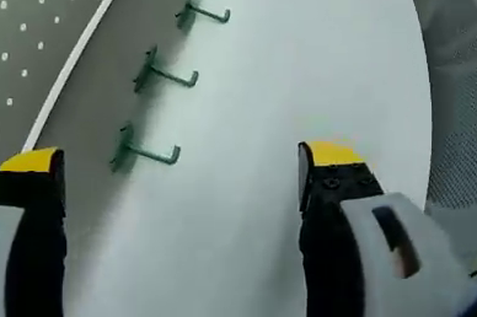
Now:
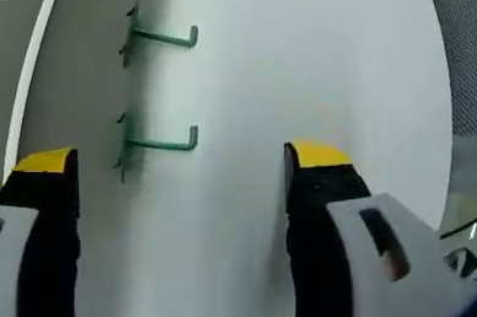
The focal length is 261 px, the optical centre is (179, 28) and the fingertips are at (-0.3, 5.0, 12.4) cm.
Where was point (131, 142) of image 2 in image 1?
[128, 148]
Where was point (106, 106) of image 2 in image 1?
[115, 118]
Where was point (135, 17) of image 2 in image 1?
[152, 56]
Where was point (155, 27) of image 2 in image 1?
[165, 68]
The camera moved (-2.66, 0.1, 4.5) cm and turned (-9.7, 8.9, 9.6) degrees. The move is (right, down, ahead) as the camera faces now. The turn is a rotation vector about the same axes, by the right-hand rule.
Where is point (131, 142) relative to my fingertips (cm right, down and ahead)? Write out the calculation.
Same point in image 1: (128, 148)
Lens distortion: too large to triangulate
Depth ≈ 14.4 cm
Right of the camera ≈ -2.9 cm
Down from the camera ≈ 6.8 cm
From the fingertips = (right, down, depth) - fingertips = (-2.9, 6.8, 14.4) - (-0.3, 5.0, 12.4) = (-2.6, 1.8, 2.0) cm
Would the fingertips close on that exact spot? no
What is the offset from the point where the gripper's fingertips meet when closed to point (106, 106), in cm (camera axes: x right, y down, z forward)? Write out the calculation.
Same point in image 1: (115, 118)
Lens distortion: small
Without the rotation = (115, 118) rotated by (9.7, -8.9, -9.6) degrees = (87, 87)
Disparity in x = 87 - 106 = -19 px
Pixels from centre = 87 - 179 = -92 px
Depth = (focal length * move right - pixels from centre * move ahead) / disparity = (261 * (-2.66) - (-92) * 4.5) / (-19) = (-694.26 - (-414)) / (-19) = -280.26 / (-19) = 14.8 cm
Right of the camera ≈ -4.4 cm
Down from the camera ≈ 4.6 cm
From the fingertips = (right, down, depth) - fingertips = (-4.4, 4.6, 14.8) - (-0.3, 5.0, 12.4) = (-4.1, -0.4, 2.4) cm
Would the fingertips close on that exact spot? no
